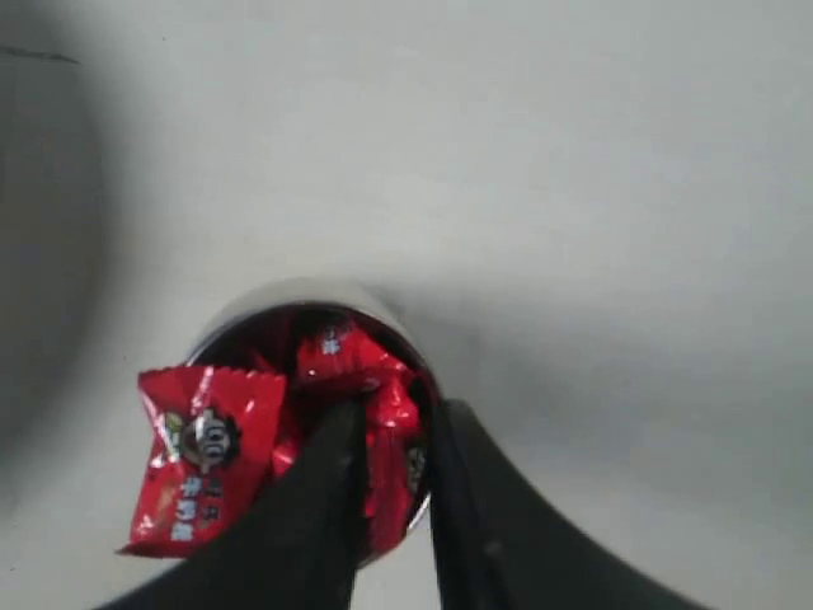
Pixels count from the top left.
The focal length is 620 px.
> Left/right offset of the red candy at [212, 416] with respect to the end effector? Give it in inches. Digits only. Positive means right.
-1.6
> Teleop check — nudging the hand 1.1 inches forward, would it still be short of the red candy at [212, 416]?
no
